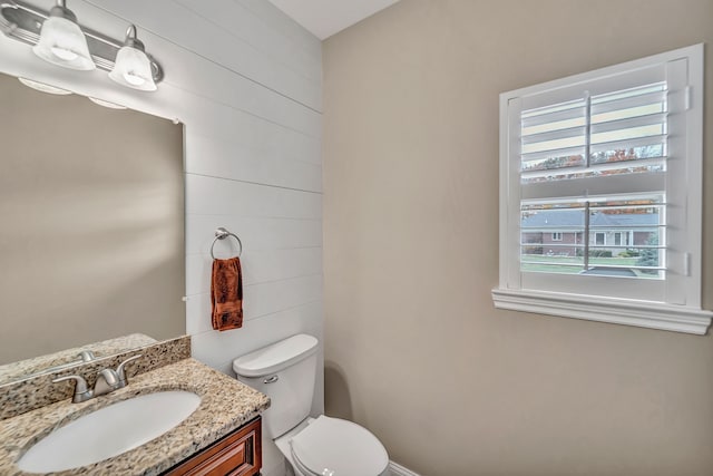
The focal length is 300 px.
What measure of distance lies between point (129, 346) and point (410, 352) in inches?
48.3

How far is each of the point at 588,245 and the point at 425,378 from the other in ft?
3.12

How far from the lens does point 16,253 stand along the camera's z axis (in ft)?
2.84

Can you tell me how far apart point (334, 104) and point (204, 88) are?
2.50 feet

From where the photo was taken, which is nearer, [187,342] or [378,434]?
[187,342]

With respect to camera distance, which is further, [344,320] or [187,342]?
[344,320]

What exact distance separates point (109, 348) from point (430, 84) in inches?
68.0

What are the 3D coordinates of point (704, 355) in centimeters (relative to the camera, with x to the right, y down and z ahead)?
(112, 38, 96)

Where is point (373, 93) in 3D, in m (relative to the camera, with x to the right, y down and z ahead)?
(0.10, -0.80, 1.65)

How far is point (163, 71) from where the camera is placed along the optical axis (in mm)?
1166

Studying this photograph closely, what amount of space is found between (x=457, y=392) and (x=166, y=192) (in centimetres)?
156

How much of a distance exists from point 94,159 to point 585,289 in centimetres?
183

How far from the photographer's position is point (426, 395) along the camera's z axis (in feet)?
4.99

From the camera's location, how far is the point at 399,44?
1554 mm

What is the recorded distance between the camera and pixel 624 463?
108 centimetres

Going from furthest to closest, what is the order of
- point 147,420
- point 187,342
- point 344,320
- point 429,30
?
point 344,320 → point 429,30 → point 187,342 → point 147,420

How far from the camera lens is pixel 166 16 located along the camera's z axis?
1.17 metres

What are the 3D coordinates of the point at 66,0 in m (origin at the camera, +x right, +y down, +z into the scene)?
(-0.92, -0.75, 0.94)

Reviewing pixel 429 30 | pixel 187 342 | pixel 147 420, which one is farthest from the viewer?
pixel 429 30

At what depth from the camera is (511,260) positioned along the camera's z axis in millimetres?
1267

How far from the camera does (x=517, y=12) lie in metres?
1.24

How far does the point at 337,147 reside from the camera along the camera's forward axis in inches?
71.4

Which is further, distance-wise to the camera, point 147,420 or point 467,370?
point 467,370
